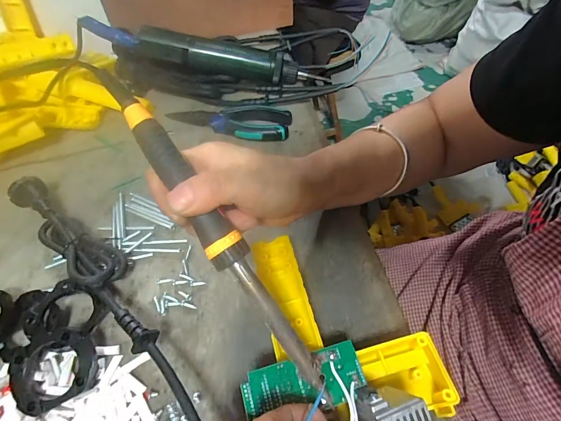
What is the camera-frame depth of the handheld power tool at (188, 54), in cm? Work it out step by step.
Edge pixels: (91, 32), (330, 79)
Physical size across the view ≈ 31.3 cm
Size in the image = sqrt((330 - 91)^2 + (79 - 32)^2) = 244 px
Focal length ≈ 330 px
Depth = focal length * physical size / size in the image = 330 * 31.3 / 244 = 42.3 cm
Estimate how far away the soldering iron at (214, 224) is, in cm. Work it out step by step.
Edge pixels: (108, 73), (320, 389)
Physical size across the view ≈ 23.4 cm
Size in the image = sqrt((320 - 108)^2 + (389 - 73)^2) = 381 px
Depth = focal length * physical size / size in the image = 330 * 23.4 / 381 = 20.3 cm
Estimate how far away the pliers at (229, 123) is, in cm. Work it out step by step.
Edge pixels: (167, 117), (292, 117)
Physical size across the view ≈ 15.5 cm
Size in the image = 292 - 167 = 125 px
Depth = focal length * physical size / size in the image = 330 * 15.5 / 125 = 40.9 cm
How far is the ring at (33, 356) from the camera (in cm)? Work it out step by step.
Edge pixels: (11, 390), (95, 346)
Physical size across the view ≈ 7.0 cm
Size in the image = sqrt((95 - 11)^2 + (390 - 346)^2) = 95 px
Depth = focal length * physical size / size in the image = 330 * 7.0 / 95 = 24.3 cm
